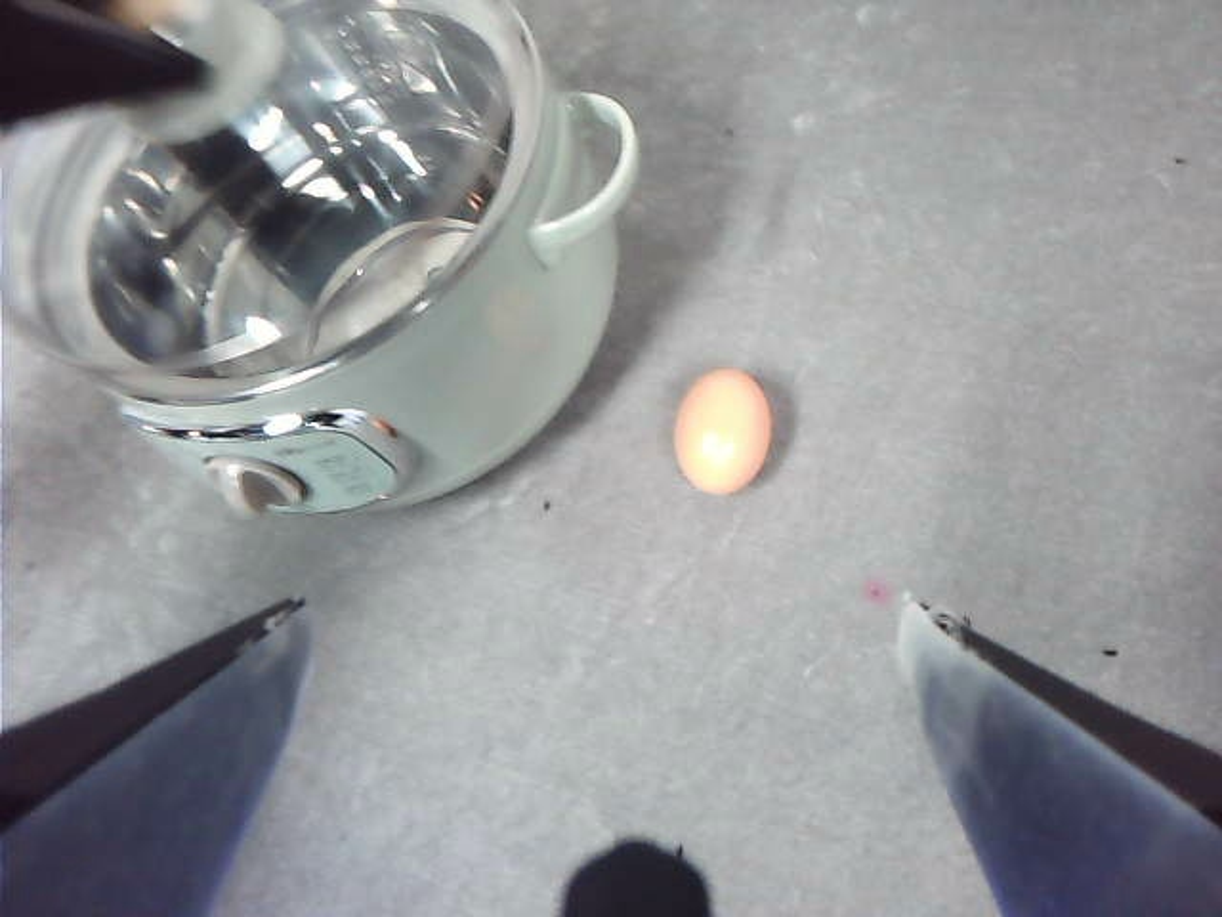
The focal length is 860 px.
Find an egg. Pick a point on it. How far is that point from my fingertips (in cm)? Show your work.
Where the fingertips would meet: at (625, 622), depth ~ 13.4 cm
Egg: at (722, 421), depth ~ 37.4 cm
Forward = object depth - fingertip depth = 37.4 - 13.4 = 24.0 cm
Right of the fingertips ~ 4.2 cm
Down from the fingertips ~ -4.1 cm
Total distance = sqrt(forward**2 + right**2 + down**2) = sqrt(24.0**2 + 4.2**2 + (-4.1)**2) = 24.7 cm
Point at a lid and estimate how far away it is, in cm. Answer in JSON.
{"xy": [205, 243], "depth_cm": 43.7}
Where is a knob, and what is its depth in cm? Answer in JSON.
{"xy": [252, 486], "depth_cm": 35.1}
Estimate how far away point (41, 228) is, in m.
0.381
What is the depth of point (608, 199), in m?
0.329
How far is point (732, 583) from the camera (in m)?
0.382
